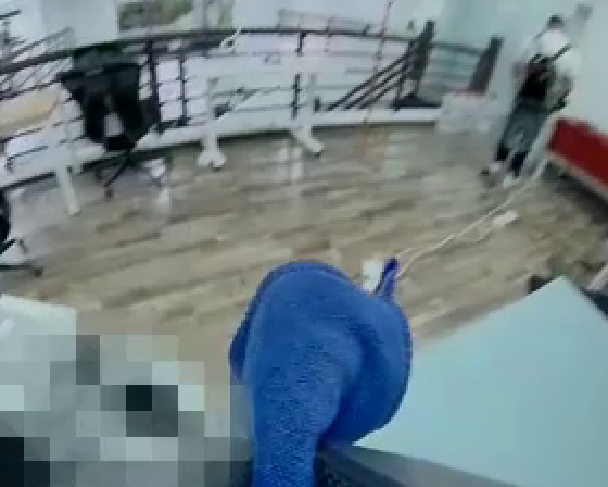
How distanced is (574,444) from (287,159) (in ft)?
9.340

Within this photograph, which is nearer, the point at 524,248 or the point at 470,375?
the point at 470,375

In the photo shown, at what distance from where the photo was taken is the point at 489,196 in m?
2.946

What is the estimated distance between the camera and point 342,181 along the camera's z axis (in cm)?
277.1

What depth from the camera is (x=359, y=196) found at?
2.598 metres

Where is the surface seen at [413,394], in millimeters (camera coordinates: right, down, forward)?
(195, 259, 521)

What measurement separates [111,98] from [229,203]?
1.078 m

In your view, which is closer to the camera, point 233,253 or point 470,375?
point 470,375

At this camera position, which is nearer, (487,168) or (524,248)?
(524,248)

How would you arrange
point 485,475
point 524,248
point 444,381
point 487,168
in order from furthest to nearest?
point 487,168, point 524,248, point 444,381, point 485,475

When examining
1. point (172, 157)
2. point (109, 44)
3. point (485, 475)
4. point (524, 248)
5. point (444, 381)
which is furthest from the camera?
point (172, 157)

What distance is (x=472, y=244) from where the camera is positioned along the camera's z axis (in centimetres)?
229.5

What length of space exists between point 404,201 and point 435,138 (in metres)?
1.864

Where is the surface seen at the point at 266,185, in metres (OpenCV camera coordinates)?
(-0.298, -0.460, 2.593)

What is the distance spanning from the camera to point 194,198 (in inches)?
93.45

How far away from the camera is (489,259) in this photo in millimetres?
2176

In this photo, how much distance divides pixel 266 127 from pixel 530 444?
3294 mm

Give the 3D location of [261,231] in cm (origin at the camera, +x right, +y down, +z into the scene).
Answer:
(-27.7, -8.1, 214.3)

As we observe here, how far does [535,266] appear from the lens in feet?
7.222

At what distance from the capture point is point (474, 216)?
2611mm

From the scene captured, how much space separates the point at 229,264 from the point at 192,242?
0.320 metres

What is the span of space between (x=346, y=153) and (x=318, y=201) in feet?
3.202

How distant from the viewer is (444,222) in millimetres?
2468
